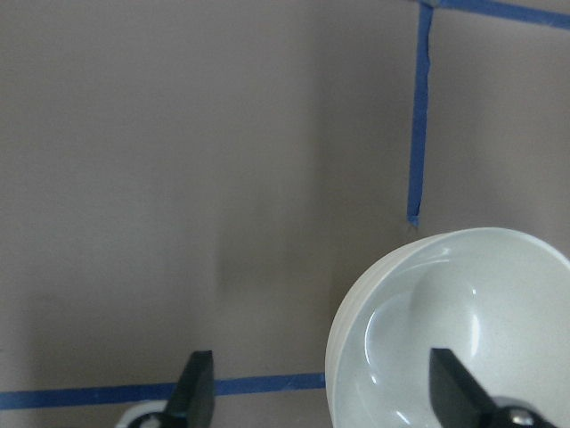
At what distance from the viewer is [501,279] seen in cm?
24.7

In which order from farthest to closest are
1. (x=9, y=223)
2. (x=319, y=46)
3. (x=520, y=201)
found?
(x=520, y=201), (x=319, y=46), (x=9, y=223)

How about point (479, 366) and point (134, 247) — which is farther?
point (479, 366)

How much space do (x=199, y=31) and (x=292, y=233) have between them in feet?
0.411

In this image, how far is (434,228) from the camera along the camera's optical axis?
0.268 metres

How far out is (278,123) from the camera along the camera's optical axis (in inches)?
9.51

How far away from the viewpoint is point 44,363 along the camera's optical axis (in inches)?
8.72

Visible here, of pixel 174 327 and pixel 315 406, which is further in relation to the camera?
pixel 315 406

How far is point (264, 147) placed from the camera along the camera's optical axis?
241 mm

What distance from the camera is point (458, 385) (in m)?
0.122

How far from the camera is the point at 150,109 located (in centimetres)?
22.6

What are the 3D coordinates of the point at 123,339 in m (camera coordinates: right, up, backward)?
(-0.091, -0.069, -0.229)

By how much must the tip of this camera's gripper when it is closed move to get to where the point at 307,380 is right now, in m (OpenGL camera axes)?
(0.000, -0.044, -0.093)

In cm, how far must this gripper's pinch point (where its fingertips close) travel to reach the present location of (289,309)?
9.0

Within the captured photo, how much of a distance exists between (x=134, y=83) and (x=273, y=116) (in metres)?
0.078

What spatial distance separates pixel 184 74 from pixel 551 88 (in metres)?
0.244

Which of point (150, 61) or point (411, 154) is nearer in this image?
point (150, 61)

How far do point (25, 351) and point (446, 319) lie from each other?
9.82 inches

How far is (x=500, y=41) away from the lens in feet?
0.888

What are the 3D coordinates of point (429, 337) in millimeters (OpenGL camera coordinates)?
(93, -80, -270)

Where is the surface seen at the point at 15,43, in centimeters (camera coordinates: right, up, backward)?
(-13.9, 8.8, -21.0)

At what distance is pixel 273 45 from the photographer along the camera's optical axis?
9.38 inches

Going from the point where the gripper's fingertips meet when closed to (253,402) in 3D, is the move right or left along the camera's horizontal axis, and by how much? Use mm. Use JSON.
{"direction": "left", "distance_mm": 33}

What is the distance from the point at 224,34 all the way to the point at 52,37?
8.9cm

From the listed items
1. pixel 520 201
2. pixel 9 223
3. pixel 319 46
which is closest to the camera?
pixel 9 223

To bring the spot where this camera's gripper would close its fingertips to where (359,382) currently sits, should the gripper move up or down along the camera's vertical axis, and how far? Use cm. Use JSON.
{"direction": "down", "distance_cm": 4.4}

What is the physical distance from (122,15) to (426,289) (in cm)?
24.0
